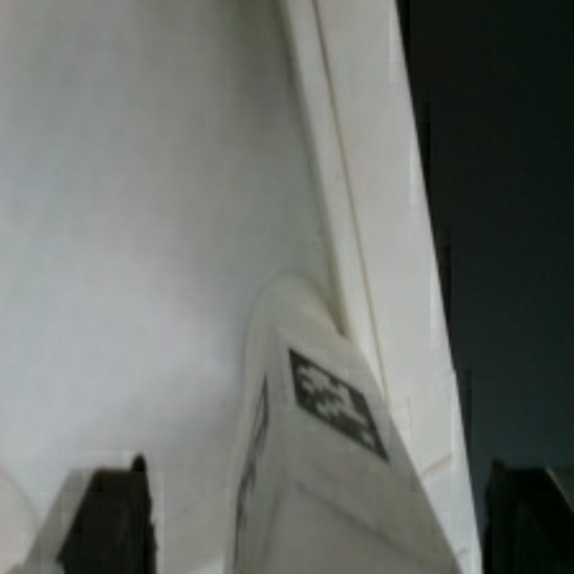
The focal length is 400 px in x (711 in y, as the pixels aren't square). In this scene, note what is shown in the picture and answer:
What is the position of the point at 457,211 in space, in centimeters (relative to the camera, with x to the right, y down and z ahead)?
(6.0, -1.4, 14.6)

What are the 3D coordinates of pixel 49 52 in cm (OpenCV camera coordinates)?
(-7.5, -4.0, 12.6)

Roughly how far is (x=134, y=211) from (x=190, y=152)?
2.2 centimetres

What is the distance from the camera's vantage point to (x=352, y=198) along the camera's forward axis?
0.374 feet

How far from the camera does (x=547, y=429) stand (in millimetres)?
160

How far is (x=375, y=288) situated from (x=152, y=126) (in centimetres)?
7.6

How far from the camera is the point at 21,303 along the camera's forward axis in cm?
13.5

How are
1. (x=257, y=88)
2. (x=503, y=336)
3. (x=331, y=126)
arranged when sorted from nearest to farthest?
(x=331, y=126), (x=257, y=88), (x=503, y=336)

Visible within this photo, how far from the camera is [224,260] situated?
13.9 cm

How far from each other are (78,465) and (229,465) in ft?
0.17

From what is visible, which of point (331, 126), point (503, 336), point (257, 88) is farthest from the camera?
point (503, 336)

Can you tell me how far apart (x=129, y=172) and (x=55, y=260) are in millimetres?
30

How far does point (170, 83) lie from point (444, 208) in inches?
3.82

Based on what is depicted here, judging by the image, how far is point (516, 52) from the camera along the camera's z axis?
140 mm

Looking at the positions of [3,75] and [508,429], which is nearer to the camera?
[3,75]

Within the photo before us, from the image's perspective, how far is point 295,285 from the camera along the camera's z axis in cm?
13.9

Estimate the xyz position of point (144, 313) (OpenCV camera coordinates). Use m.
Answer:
(-0.050, 0.006, 0.139)

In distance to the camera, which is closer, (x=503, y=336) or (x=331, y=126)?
(x=331, y=126)

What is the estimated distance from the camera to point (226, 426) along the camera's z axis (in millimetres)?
146

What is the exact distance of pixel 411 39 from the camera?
137mm

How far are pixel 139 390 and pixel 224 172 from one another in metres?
0.05

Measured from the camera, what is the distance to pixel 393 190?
114mm
